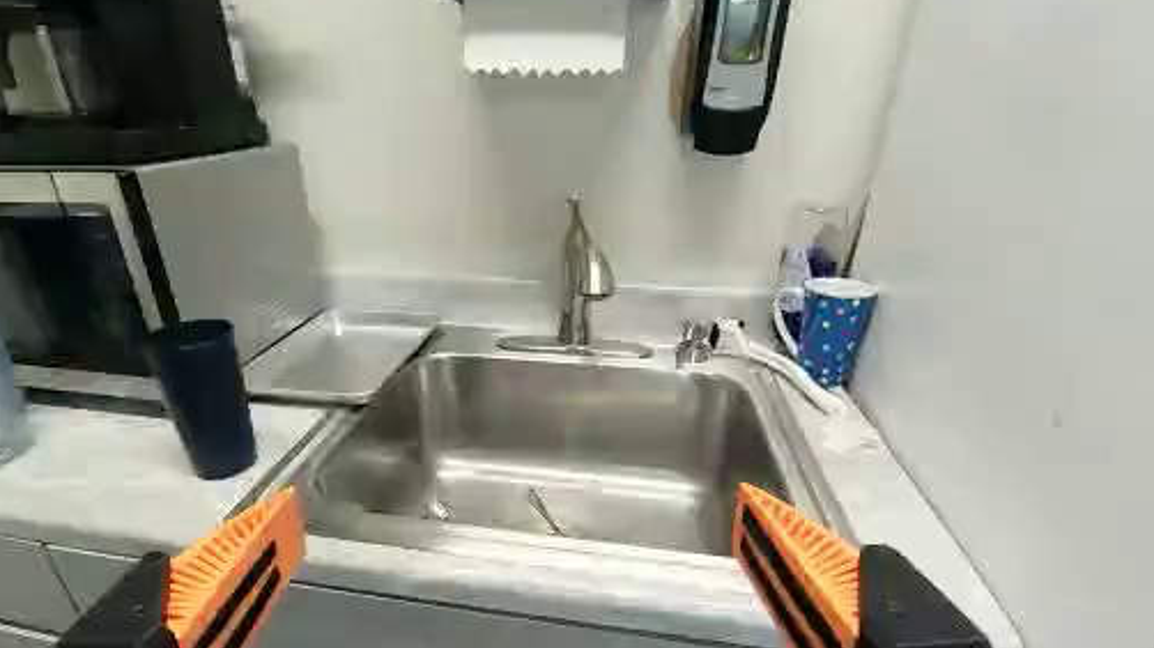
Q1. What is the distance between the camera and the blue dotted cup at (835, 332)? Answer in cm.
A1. About 74.3cm from the camera.

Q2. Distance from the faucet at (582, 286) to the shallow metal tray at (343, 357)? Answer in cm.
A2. approx 43.6cm

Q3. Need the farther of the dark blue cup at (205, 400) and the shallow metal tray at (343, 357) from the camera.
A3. It would be the shallow metal tray.

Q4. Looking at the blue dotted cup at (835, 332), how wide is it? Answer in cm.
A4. That'd be about 7.8cm.

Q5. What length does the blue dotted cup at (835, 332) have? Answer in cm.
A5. It measures roughly 14.1cm.

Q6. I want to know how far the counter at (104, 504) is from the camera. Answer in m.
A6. About 0.585m.

